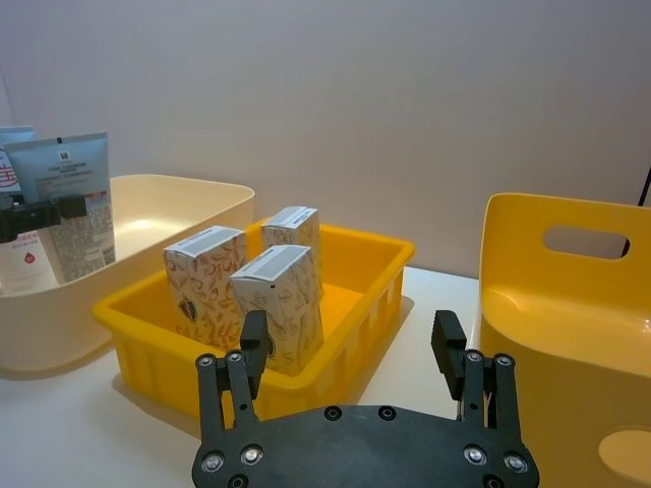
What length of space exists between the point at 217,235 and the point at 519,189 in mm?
330

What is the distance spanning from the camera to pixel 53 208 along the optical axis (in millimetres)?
336

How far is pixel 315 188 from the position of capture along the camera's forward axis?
0.543 metres

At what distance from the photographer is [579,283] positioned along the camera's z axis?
429 mm

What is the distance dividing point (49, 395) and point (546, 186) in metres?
0.503

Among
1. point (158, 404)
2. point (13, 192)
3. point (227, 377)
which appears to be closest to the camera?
point (227, 377)

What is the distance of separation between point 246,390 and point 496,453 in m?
0.080

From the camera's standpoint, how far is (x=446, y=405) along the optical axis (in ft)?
1.005

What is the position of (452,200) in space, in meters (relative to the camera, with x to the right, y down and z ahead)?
(0.149, -0.052, 0.478)

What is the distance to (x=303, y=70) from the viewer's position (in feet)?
1.611

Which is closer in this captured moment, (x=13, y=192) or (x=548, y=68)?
(x=13, y=192)

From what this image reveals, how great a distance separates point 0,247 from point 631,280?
0.641 m

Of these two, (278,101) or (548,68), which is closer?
(548,68)

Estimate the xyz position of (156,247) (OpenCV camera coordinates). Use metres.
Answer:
(-0.161, 0.004, 0.376)

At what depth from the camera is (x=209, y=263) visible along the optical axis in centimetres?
30.7

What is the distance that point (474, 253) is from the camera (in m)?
0.490

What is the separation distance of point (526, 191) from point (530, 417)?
1.027ft

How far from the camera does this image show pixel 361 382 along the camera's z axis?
0.327 m

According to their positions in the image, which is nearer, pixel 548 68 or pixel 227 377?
pixel 227 377

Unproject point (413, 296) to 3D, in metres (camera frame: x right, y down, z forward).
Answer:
(0.098, 0.060, 0.455)

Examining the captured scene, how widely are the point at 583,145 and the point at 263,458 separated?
44.0 cm

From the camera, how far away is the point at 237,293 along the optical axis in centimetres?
27.1

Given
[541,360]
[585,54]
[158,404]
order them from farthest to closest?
[585,54], [158,404], [541,360]
